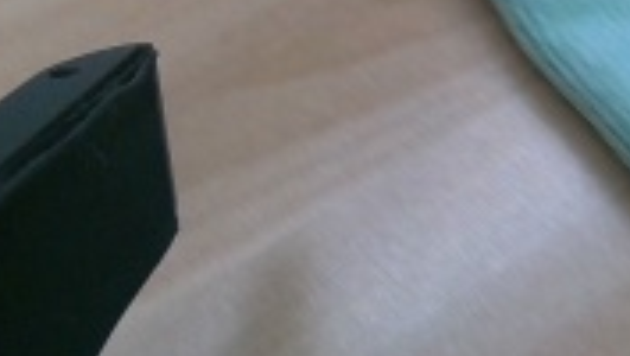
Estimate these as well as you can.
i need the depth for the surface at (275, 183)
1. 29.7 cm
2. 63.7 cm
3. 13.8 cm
3
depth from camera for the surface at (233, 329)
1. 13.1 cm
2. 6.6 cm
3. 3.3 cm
1
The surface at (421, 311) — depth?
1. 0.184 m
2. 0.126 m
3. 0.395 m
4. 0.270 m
2
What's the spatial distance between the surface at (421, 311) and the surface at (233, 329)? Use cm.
3.0 cm
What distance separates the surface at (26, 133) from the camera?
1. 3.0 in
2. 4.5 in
1
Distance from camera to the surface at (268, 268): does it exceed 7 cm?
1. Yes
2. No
1
